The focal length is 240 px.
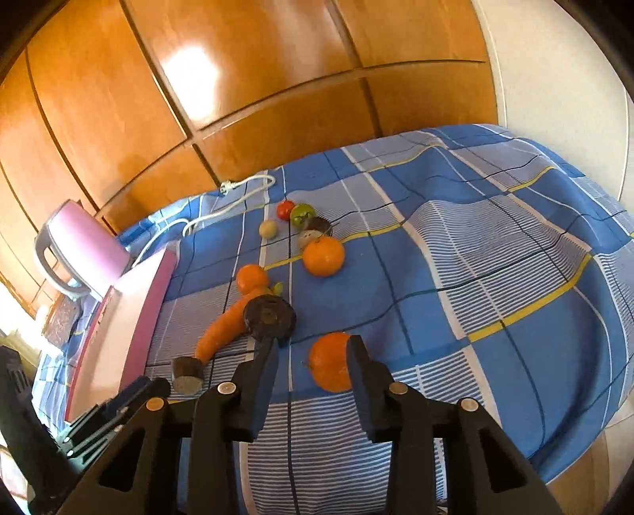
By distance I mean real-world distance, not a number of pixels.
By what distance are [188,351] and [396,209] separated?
285mm

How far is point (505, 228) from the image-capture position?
0.19 meters

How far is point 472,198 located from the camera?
243 millimetres

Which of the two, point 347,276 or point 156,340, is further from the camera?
point 156,340

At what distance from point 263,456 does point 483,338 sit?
0.17m

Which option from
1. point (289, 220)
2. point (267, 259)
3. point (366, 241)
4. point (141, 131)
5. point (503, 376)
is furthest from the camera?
point (141, 131)

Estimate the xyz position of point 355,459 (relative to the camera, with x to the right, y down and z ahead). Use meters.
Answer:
(0.026, 0.111, 0.115)

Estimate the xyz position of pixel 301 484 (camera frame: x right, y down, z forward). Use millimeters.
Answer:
(-7, 132, 112)

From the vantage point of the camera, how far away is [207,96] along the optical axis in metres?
0.37

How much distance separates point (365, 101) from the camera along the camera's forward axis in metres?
0.42

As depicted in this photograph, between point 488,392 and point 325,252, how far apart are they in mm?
178

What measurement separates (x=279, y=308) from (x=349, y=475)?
0.14m

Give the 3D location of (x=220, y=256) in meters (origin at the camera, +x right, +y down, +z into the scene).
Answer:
(-0.131, -0.029, 0.335)

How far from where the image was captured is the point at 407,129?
0.47 m

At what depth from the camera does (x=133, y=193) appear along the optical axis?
0.49 metres

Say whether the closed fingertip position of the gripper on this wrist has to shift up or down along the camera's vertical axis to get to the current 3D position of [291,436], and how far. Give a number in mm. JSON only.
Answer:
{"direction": "down", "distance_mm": 71}

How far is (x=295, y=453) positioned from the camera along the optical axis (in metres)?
0.13

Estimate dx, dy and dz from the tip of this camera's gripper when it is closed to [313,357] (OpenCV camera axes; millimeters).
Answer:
(0, 15, 21)

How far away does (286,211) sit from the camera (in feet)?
1.08

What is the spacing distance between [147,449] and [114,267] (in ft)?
1.76

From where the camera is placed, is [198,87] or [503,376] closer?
[503,376]

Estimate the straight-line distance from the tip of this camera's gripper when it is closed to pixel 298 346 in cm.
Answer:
6.5

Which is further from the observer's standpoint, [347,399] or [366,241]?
[366,241]

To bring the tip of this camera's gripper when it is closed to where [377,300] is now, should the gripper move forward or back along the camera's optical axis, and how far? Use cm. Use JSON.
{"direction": "forward", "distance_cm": 6.5}

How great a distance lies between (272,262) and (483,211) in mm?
258

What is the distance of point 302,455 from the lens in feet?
0.42

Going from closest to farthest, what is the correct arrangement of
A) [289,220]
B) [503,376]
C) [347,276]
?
[503,376] < [347,276] < [289,220]
